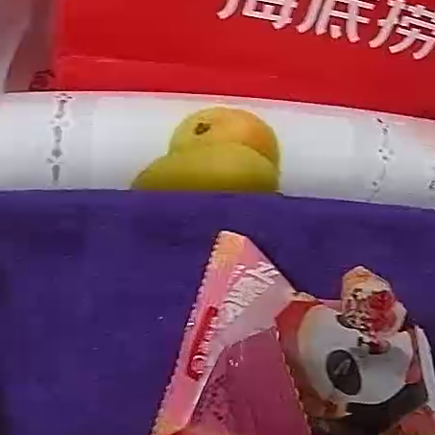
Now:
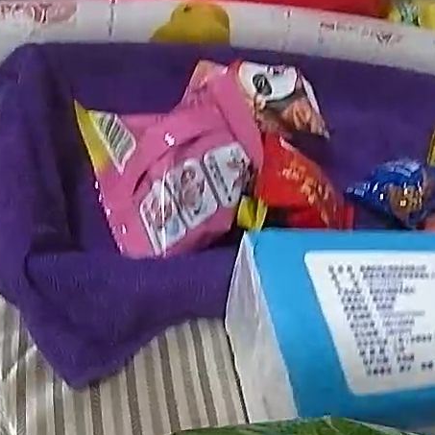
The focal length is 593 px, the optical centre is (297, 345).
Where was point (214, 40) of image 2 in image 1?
[250, 187]
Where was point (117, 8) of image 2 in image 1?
[68, 126]
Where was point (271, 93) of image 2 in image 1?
[360, 391]
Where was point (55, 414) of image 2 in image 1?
out of view
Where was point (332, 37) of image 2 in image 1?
out of view
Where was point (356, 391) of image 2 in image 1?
out of view
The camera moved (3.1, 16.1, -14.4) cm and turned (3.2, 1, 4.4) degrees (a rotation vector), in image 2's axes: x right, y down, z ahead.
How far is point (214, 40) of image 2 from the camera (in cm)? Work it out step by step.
In image 1: (250, 187)
Lens distortion: too large to triangulate
Depth ≈ 35.8 cm
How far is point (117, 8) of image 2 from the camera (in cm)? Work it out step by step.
In image 1: (68, 126)
Lens distortion: too large to triangulate
Depth ≈ 32.7 cm
